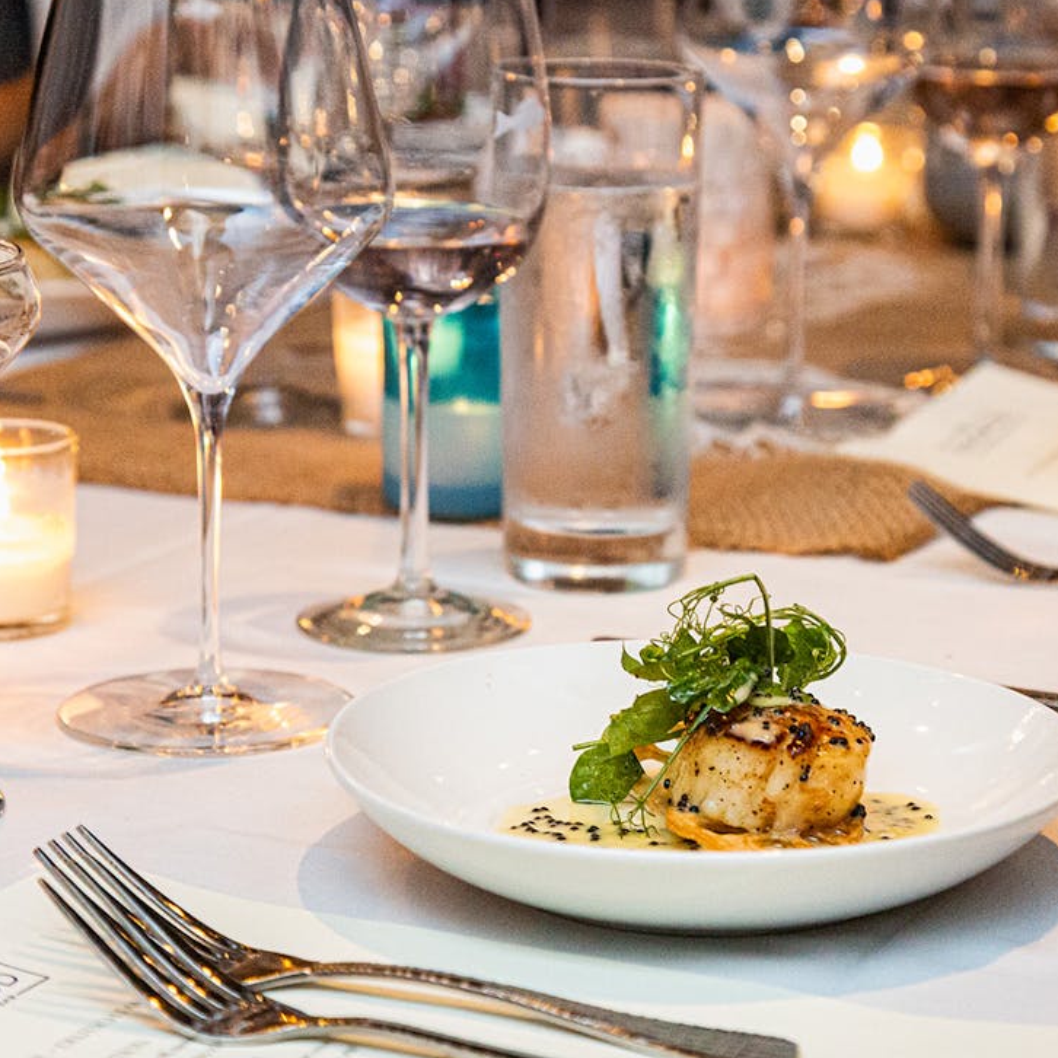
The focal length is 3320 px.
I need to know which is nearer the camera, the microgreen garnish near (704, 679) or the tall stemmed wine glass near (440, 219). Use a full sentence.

Of the tall stemmed wine glass near (440, 219) and the microgreen garnish near (704, 679), the one nearer the lens is the microgreen garnish.

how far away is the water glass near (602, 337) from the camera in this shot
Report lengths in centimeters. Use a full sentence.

In this image, the depth of the water glass near (602, 337) is roughly 105.1 cm.

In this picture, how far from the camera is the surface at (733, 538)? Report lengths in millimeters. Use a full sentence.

The distance from the camera to the surface at (733, 538) is 1120 mm.

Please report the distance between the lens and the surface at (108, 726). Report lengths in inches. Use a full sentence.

The camera is separated from the surface at (108, 726) by 35.7 in.

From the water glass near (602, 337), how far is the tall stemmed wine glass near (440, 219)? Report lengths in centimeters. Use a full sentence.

The Euclidean distance from the water glass near (602, 337) to the tall stemmed wine glass near (440, 219) measures 8.7 cm.

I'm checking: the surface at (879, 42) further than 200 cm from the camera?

No

